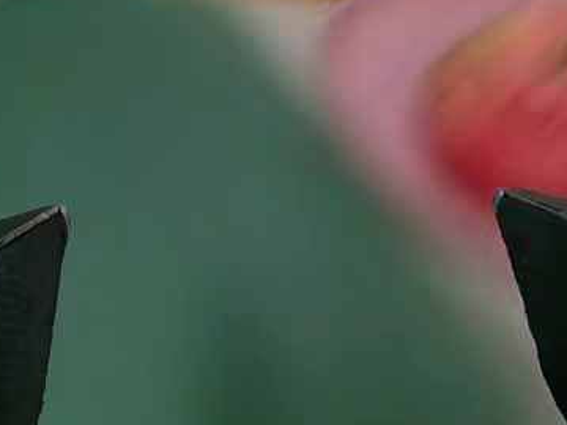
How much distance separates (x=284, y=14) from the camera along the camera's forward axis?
0.333m

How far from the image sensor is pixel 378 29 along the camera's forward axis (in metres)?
0.327

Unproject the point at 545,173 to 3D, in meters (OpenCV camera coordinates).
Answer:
(0.100, -0.015, 0.248)

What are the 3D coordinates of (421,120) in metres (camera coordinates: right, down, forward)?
(0.059, -0.040, 0.275)

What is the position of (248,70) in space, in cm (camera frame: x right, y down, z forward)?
(-1.7, -7.0, 30.0)

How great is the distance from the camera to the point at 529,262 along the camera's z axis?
9.7cm

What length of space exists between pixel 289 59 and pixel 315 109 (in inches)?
1.60

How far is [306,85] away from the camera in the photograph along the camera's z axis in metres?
0.295

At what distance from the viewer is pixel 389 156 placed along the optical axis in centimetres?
26.4

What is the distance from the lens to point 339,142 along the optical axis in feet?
0.888

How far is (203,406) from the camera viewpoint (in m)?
0.188

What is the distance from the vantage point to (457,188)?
0.824ft

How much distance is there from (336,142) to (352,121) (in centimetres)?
1.5

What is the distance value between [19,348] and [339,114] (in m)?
0.222

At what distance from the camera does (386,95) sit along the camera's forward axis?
0.288m
